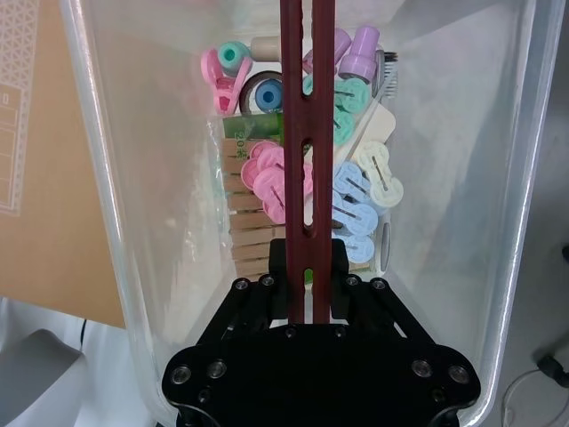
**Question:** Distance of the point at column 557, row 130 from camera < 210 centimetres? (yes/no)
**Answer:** Yes

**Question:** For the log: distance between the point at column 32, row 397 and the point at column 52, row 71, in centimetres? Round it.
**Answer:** About 44 centimetres

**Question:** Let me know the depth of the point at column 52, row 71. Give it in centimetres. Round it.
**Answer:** About 43 centimetres

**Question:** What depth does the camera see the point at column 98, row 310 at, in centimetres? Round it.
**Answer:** About 51 centimetres

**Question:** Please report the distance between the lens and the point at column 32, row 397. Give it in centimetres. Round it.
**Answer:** About 48 centimetres

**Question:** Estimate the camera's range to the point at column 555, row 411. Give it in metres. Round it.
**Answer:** About 1.20 metres

